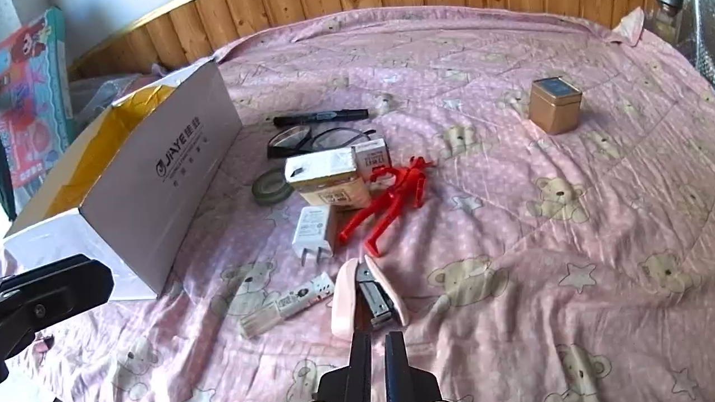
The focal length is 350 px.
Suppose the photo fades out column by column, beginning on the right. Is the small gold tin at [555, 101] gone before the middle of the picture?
yes
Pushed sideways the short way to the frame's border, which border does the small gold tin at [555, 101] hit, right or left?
right
